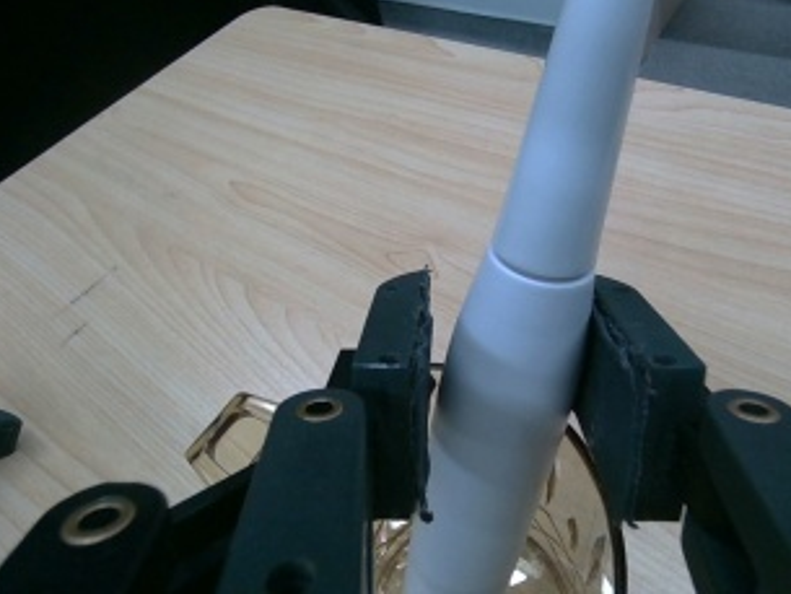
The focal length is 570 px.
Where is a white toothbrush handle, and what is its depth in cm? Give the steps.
Location: (540, 271)
Endpoints: (479, 267), (592, 299)
Apparent size = √((592 - 479)² + (299 - 267)²) = 117 px
Physical size ≈ 1.7 cm
Depth = focal length · physical size / apparent size = 570 · 1.7 / 117 = 8.3 cm
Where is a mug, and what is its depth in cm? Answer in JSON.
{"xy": [245, 429], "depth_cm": 23.5}
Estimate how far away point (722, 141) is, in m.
0.30
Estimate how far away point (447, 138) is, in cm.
33.4
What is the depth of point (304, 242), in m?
0.30
